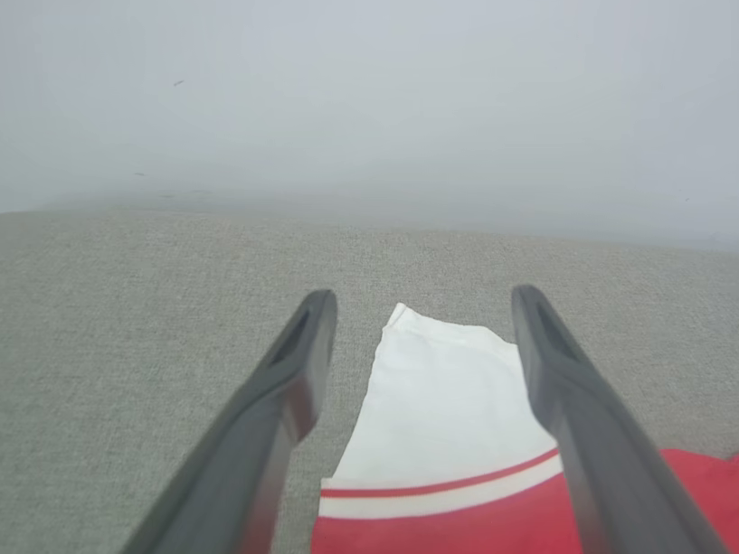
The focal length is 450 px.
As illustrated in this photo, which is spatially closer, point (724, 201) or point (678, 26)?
point (678, 26)

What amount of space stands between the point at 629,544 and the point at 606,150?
534 millimetres

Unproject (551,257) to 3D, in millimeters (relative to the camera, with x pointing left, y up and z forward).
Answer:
(-162, 18, 380)

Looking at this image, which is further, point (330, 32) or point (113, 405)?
point (330, 32)

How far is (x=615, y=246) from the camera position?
0.402 meters

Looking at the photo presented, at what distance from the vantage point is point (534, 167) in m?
0.506

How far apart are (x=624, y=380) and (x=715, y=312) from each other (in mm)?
139

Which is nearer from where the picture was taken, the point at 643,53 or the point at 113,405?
the point at 113,405

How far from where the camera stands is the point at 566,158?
49.5cm

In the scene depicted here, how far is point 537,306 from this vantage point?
3.56 inches

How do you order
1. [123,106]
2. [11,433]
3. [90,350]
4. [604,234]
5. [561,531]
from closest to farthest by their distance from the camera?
[561,531], [11,433], [90,350], [123,106], [604,234]

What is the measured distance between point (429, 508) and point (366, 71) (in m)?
0.388

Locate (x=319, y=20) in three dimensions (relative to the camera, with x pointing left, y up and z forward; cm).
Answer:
(4.5, 23.4, 41.0)

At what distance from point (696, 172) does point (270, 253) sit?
0.520m

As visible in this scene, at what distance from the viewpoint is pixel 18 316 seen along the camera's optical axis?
30.7 centimetres

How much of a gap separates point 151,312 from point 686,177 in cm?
59.5

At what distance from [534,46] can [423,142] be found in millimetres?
149

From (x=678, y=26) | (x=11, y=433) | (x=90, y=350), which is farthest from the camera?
(x=678, y=26)

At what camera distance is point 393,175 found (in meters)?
0.523

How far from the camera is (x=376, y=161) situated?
0.512 metres

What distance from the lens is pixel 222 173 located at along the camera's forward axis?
1.753ft

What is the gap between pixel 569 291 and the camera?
13.55 inches

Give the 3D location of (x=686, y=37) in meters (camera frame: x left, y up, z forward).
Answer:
(-0.315, 0.243, 0.391)
